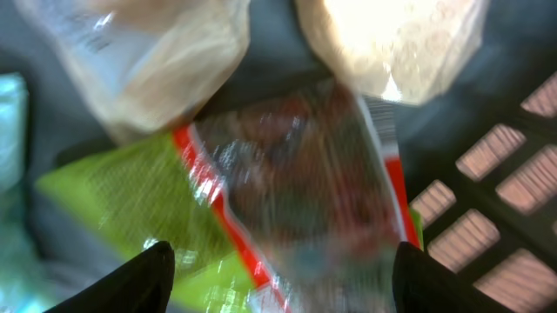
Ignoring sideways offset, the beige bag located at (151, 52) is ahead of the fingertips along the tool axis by 5.2 centimeters.
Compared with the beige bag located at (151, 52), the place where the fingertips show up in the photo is lower.
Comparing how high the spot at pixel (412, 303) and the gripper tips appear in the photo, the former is lower.
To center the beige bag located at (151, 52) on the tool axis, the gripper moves 5.1 centimeters left and 6.0 centimeters up.
